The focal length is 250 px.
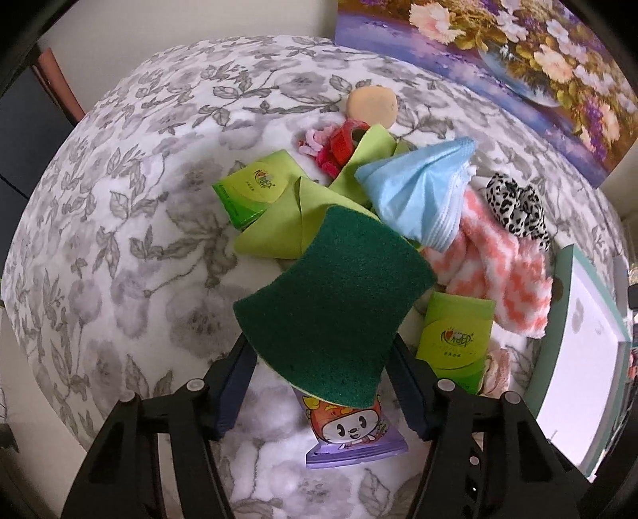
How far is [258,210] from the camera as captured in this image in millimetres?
158

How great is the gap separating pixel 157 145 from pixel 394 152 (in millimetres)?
249

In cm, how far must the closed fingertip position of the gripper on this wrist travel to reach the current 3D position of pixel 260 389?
5.9

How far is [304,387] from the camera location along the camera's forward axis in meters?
0.086

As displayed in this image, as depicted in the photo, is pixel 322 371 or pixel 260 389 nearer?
pixel 322 371

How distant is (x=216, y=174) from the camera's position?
19.1 centimetres

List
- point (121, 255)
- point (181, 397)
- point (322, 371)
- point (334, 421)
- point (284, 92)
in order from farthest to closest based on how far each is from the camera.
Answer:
point (284, 92)
point (121, 255)
point (334, 421)
point (322, 371)
point (181, 397)

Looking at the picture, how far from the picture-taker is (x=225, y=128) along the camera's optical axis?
20.8 centimetres

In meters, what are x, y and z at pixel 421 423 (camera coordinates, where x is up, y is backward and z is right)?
(-0.048, -0.063, 0.034)

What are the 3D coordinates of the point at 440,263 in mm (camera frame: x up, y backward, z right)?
(8, -163, 90)

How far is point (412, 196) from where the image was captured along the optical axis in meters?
0.126

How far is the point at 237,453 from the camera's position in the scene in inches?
5.21

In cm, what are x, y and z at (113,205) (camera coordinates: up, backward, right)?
(7.4, -18.6, -21.9)

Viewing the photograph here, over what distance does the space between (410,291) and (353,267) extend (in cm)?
3.3

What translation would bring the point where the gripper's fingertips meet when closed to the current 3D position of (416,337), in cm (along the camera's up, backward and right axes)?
(-0.9, -2.5, 6.9)

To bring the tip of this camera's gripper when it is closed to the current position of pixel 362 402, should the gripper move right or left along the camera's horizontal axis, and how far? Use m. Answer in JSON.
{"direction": "right", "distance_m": 0.018}

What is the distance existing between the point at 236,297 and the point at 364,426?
0.118 meters

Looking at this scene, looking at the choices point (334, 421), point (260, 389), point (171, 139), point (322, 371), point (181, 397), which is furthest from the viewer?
point (171, 139)

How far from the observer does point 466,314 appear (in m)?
0.128

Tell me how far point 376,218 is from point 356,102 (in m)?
0.122

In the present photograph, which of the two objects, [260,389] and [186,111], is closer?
[260,389]

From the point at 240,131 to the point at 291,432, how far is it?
0.833ft

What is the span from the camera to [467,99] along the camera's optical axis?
240mm

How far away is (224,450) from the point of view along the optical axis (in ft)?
0.435

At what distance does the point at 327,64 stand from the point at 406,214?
286 mm

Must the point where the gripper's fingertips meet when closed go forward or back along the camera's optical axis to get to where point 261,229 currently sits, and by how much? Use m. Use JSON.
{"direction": "forward", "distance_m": 0.026}

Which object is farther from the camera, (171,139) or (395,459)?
(171,139)
